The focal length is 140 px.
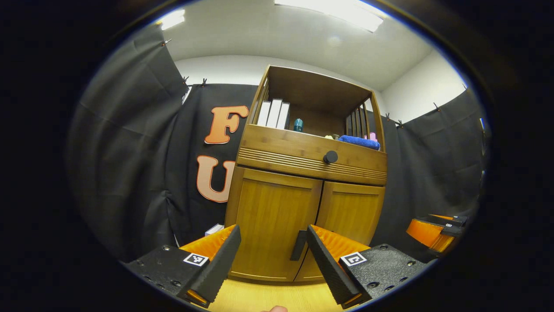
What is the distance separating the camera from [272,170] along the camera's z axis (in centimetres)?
38.8

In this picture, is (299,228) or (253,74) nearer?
(299,228)

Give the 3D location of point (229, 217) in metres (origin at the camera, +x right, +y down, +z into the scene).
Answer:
(-0.138, 0.202, 0.356)

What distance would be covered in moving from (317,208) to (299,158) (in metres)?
0.181

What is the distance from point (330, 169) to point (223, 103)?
2.638 feet

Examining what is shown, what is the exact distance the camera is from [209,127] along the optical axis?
776mm

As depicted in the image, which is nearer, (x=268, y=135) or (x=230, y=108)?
(x=268, y=135)

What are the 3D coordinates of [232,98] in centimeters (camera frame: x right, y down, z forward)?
(-30.0, -44.5, 84.5)

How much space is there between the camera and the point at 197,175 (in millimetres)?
718

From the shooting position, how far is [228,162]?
73.1cm

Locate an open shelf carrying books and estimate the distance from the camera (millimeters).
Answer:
[273, 115], 513 millimeters

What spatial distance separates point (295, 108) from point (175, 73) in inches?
35.56

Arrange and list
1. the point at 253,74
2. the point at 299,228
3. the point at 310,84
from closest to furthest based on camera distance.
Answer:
the point at 299,228, the point at 310,84, the point at 253,74

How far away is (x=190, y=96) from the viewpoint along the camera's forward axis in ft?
2.771

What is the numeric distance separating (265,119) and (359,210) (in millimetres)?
506

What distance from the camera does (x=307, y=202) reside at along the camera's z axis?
1.258 feet

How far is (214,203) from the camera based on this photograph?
2.281 ft

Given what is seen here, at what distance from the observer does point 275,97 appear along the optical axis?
0.773 m
